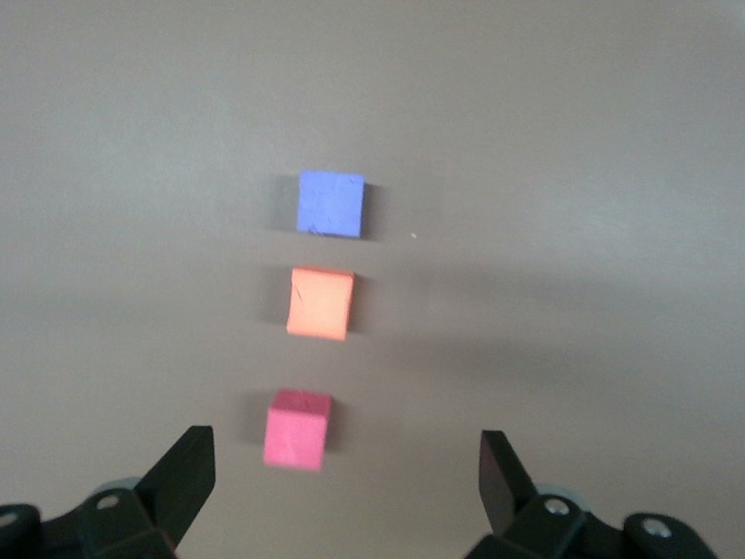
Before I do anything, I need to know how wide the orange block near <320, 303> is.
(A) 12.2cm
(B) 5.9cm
B
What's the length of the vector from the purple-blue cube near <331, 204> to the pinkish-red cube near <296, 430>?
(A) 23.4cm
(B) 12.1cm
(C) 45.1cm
A
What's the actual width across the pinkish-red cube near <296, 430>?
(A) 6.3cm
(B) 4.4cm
A
